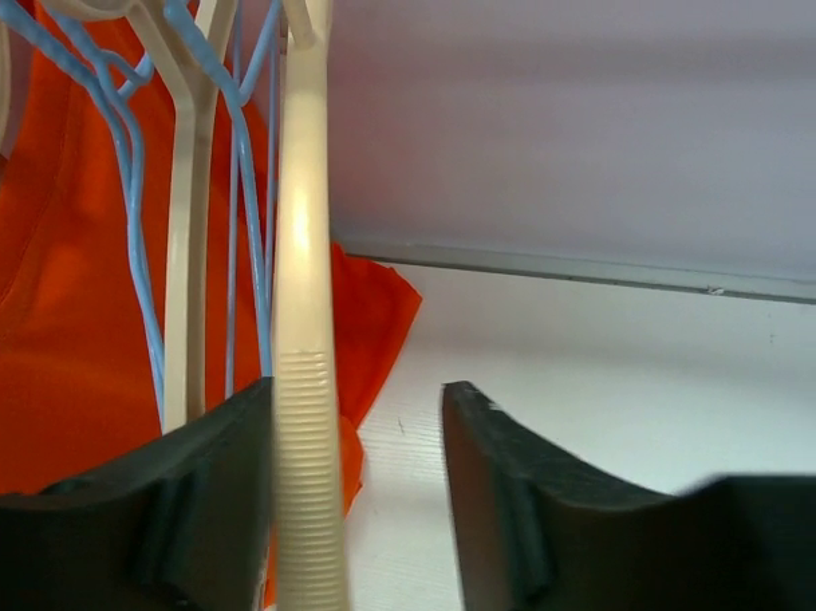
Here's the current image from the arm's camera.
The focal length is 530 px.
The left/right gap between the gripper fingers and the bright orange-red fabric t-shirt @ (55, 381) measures 0.11 meters to the left.
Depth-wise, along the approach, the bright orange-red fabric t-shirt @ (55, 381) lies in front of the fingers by 0.02 meters.
